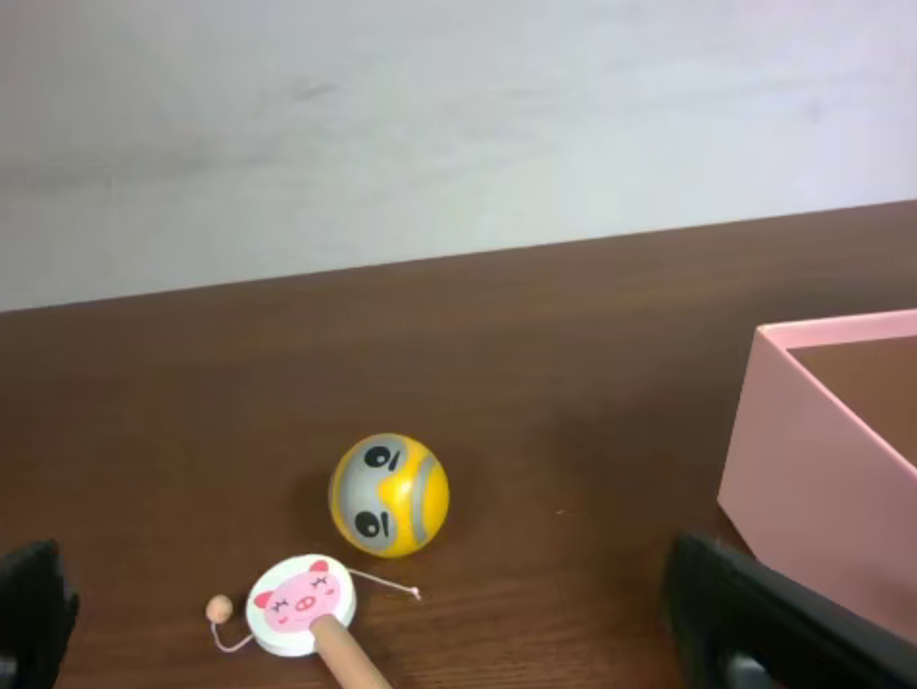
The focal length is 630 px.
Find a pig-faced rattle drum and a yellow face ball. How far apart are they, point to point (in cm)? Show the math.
Pig-faced rattle drum: pixel (300, 605), depth ≈ 28.0 cm
Yellow face ball: pixel (391, 480), depth ≈ 28.2 cm
Difference across the image ≈ 6.9 cm
Depth difference = 28.2 − 28.0 = 0.2 cm
Distance = √(difference across the image² + depth difference²) = √(6.9² + 0.2²) = 6.9 cm
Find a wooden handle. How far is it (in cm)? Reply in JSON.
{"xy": [343, 663], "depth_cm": 25.2}
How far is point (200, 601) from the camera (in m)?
0.303
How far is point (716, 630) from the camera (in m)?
0.082
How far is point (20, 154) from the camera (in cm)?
58.1
